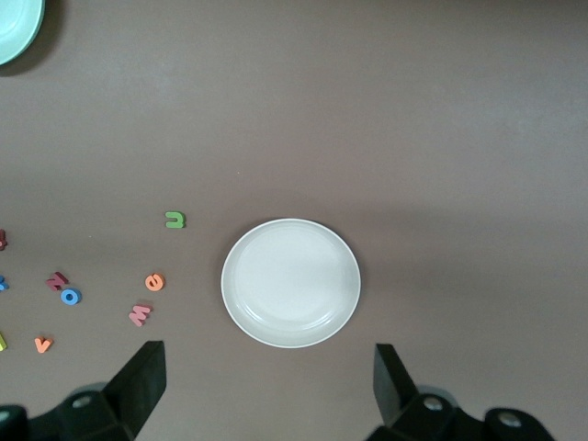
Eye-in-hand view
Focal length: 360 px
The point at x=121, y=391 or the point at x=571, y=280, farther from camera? My answer is the point at x=571, y=280.
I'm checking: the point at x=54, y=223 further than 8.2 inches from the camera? yes
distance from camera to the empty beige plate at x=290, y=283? Roughly 20.7 inches.
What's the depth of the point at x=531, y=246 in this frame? I'd estimate 20.3 inches.
